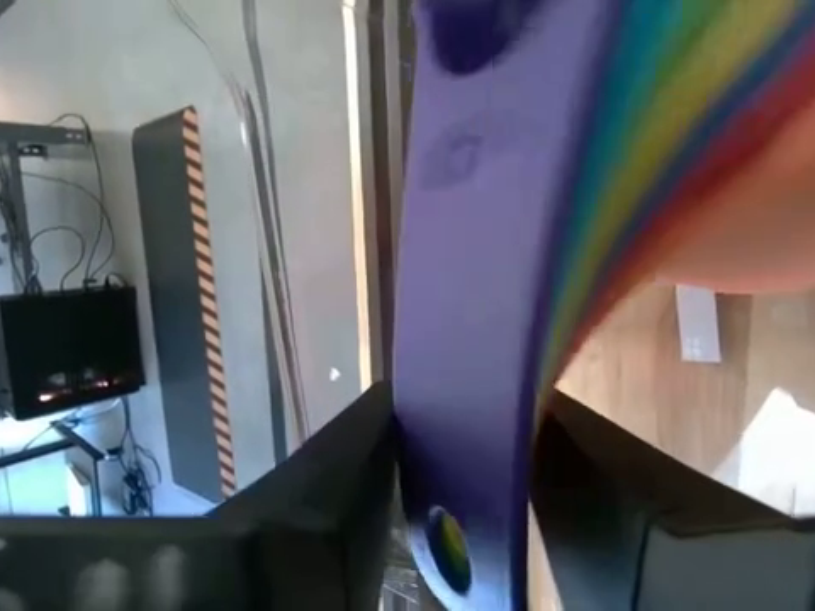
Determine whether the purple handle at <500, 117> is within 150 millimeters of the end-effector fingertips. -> yes
